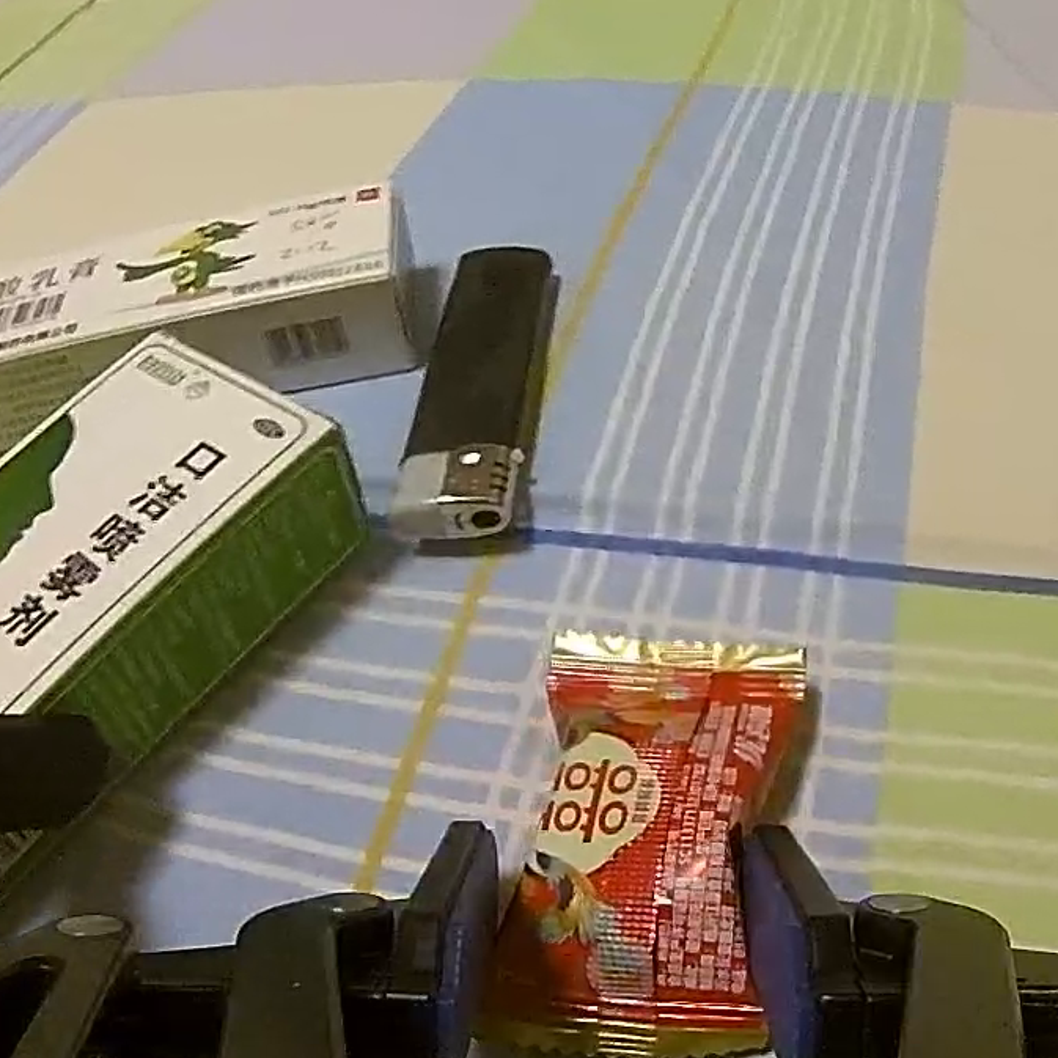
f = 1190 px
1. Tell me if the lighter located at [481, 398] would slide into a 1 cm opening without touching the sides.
No.
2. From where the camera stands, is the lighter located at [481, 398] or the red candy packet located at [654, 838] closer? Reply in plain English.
Of the lighter located at [481, 398] and the red candy packet located at [654, 838], the one in front from the camera's view is the red candy packet.
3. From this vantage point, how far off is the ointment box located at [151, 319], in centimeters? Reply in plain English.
In camera coordinates, the ointment box located at [151, 319] has a depth of 23.0 cm.
